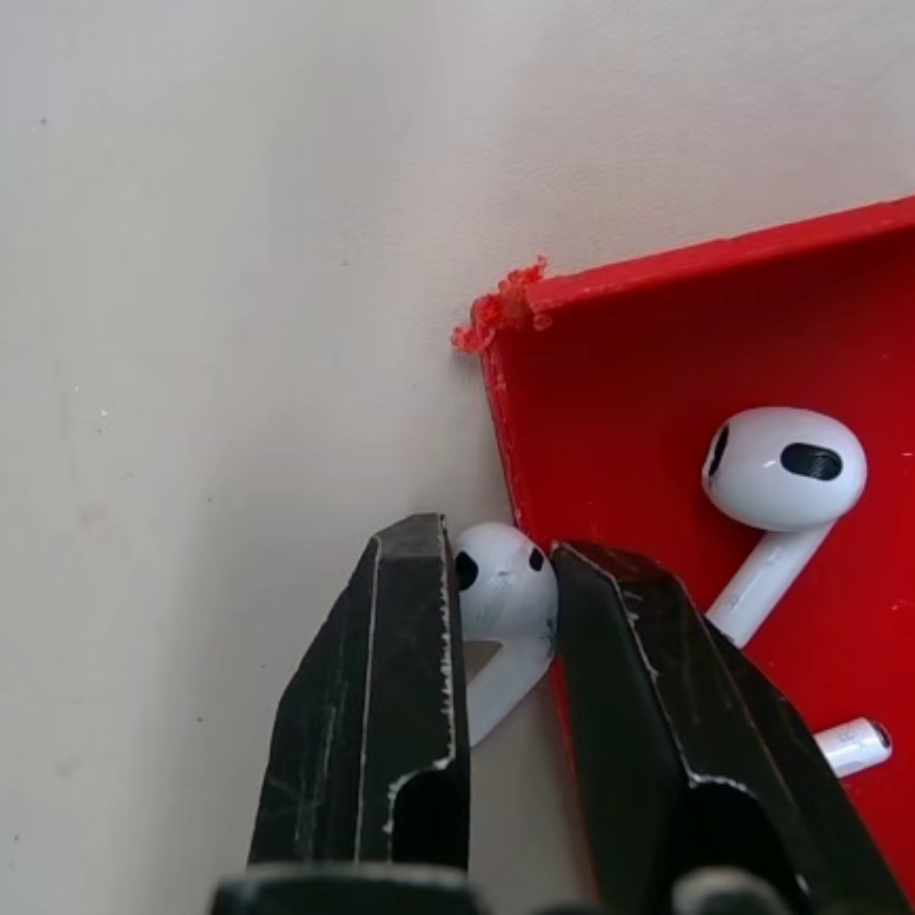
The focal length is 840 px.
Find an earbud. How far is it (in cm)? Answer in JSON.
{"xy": [507, 580], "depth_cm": 9.7}
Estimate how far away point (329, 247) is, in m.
0.095
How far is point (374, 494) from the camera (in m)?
0.100
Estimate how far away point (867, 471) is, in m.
0.106
